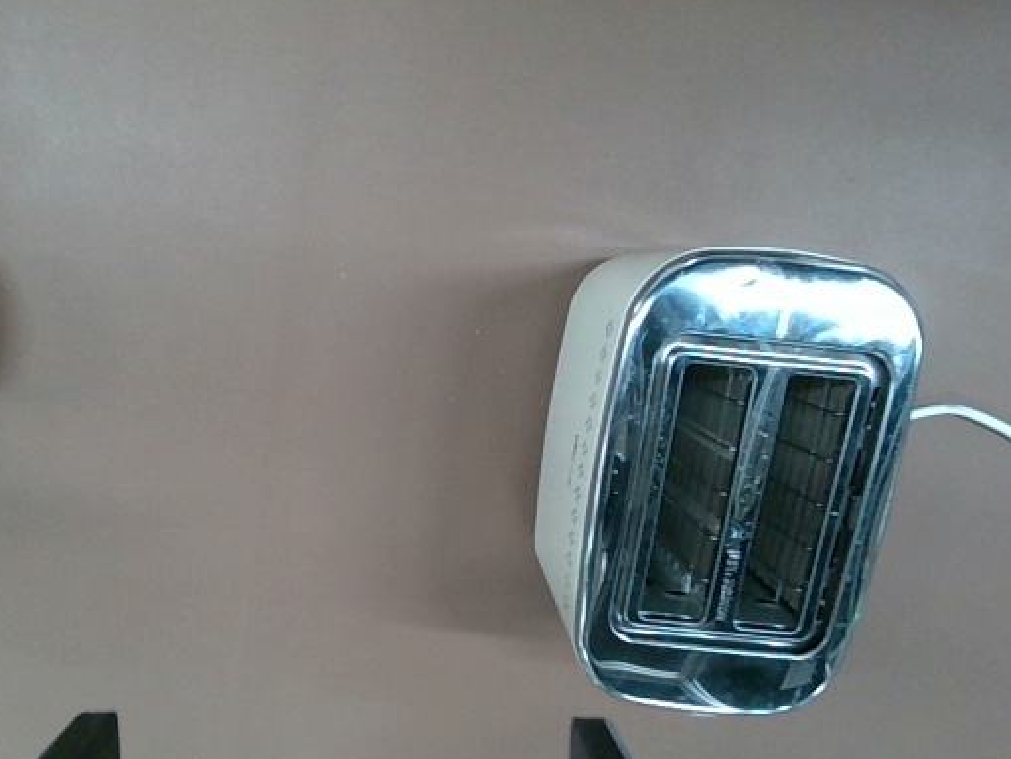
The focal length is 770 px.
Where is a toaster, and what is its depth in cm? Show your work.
Location: (733, 402)
Edges: (677, 706), (759, 249)
Span in pixels = √((759 - 677)² + (706 - 249)²) = 464 px
Actual span ≈ 24.9 cm
Depth = focal length × actual span / span in pixels = 770 × 24.9 / 464 = 41.3 cm
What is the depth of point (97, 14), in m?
0.516
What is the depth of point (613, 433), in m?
0.395
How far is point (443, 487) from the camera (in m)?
0.588
